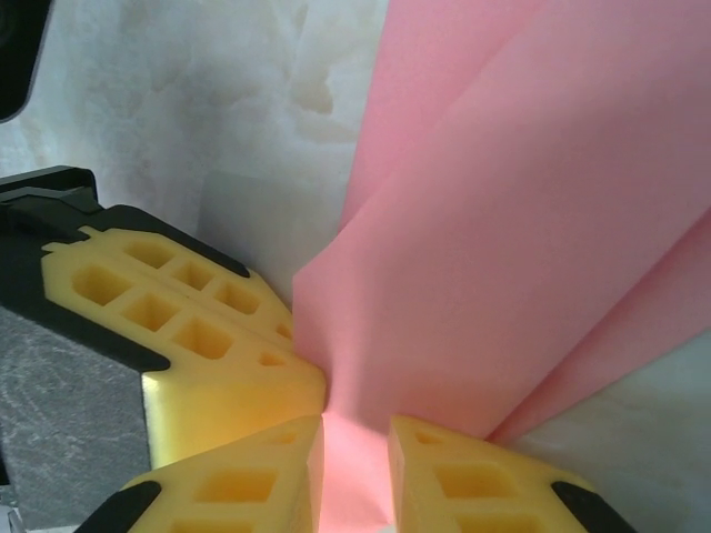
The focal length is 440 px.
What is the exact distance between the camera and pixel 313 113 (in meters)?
0.101

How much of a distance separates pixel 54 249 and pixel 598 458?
10.9 cm

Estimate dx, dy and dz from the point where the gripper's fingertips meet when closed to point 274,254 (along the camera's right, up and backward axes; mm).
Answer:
(-22, 40, -24)

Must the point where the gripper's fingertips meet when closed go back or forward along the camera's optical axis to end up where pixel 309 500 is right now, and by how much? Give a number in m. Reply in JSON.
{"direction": "back", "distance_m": 0.022}

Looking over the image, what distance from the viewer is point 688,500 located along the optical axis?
0.063 metres

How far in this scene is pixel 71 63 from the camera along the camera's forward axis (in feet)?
0.630

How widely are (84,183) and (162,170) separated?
2.6 centimetres

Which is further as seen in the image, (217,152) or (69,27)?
(69,27)

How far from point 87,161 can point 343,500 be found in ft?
0.600

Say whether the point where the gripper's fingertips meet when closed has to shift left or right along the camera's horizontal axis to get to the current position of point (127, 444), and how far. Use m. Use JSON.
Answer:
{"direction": "left", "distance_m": 0.042}

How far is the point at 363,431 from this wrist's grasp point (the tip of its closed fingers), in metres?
0.002

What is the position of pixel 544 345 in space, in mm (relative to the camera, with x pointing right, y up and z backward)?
(31, -12, -72)

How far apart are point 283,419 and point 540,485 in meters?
0.049

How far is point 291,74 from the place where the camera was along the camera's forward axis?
4.08 inches

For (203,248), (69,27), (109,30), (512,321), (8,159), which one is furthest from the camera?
(8,159)

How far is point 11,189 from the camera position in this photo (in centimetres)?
11.2

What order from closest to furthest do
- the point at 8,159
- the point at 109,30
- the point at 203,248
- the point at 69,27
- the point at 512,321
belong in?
the point at 512,321, the point at 203,248, the point at 109,30, the point at 69,27, the point at 8,159

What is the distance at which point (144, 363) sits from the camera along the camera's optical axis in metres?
0.074

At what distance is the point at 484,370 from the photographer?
0.259 feet

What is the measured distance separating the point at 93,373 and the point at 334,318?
4.9cm

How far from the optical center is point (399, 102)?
0.086 m

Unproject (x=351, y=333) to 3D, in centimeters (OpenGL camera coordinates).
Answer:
(-0.1, -1.4, -9.9)

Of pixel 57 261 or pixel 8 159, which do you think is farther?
pixel 8 159

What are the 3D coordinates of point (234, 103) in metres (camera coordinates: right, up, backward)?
(-0.033, 0.046, -0.119)

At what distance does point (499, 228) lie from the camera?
0.075 meters

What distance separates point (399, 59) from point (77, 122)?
179 mm

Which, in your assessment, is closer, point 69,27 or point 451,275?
point 451,275
